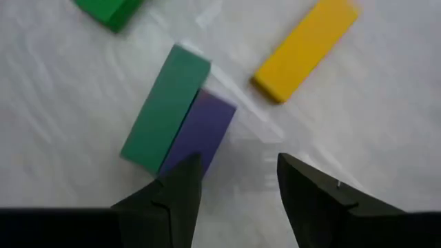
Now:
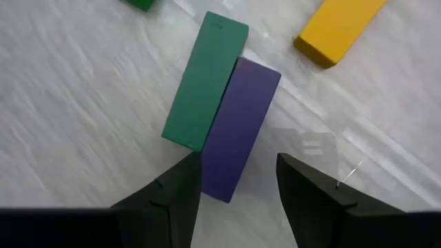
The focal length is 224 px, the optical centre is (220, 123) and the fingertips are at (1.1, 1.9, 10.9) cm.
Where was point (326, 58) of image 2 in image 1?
[277, 96]
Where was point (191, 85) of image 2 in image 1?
[154, 109]
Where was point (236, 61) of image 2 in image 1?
[197, 92]
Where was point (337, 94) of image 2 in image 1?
[287, 126]
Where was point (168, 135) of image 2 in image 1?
[126, 154]
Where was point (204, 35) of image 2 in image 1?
[169, 67]
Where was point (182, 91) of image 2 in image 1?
[144, 114]
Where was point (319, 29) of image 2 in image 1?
[272, 71]
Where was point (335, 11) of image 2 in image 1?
[286, 58]
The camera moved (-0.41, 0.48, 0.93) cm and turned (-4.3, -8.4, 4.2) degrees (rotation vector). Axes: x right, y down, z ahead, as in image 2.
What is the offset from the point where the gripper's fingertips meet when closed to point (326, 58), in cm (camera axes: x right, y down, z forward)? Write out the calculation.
Same point in image 1: (277, 96)
Lens distortion: small, but the parallax is too slight for a reliable depth
Depth ≈ 11.6 cm
Right of the camera = (x - centre x) · depth / focal length = (326 - 220) · 11.6 / 224 = 5.5 cm
Down from the camera = (y - centre y) · depth / focal length = (58 - 123) · 11.6 / 224 = -3.4 cm
From the fingertips = (right, down, depth) - fingertips = (5.5, -3.4, 11.6) - (1.1, 1.9, 10.9) = (4.4, -5.3, 0.7) cm
Is that point where the fingertips would close? no
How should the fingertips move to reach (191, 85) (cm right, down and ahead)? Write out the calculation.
Same point in image 1: (154, 109)
Lens distortion: small, but the parallax is too slight for a reliable depth
Depth ≈ 12.0 cm
Right of the camera = (x - centre x) · depth / focal length = (191 - 220) · 12.0 / 224 = -1.6 cm
Down from the camera = (y - centre y) · depth / focal length = (85 - 123) · 12.0 / 224 = -2.0 cm
From the fingertips = (right, down, depth) - fingertips = (-1.6, -2.0, 12.0) - (1.1, 1.9, 10.9) = (-2.7, -3.9, 1.1) cm
Is that point where the fingertips would close? no
